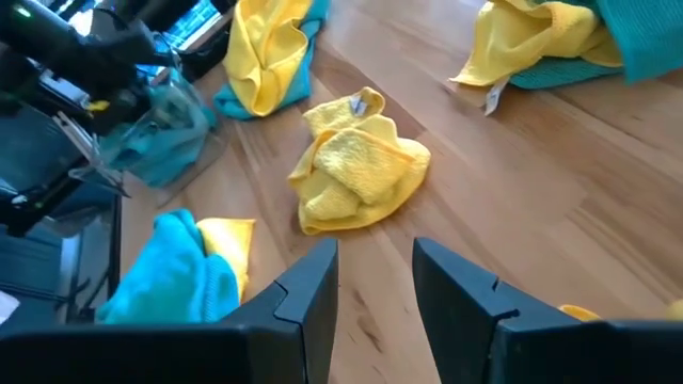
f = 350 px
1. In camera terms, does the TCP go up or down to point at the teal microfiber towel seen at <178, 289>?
Direction: down.
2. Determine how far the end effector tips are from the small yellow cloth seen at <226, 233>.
The gap is 28.2 cm.
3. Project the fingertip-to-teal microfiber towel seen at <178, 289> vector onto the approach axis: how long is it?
It's 15.5 cm.
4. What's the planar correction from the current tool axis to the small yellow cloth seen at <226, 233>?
Move the gripper 13.5 cm left and 10.8 cm down.
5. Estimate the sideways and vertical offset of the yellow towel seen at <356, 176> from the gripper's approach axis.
To line the gripper up with the yellow towel seen at <356, 176> in its own frame, it should move 0.3 cm left and 3.1 cm down.
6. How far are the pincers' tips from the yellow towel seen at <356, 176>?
I estimate 17.7 cm.
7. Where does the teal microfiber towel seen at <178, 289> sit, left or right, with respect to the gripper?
Left, judging by the image.
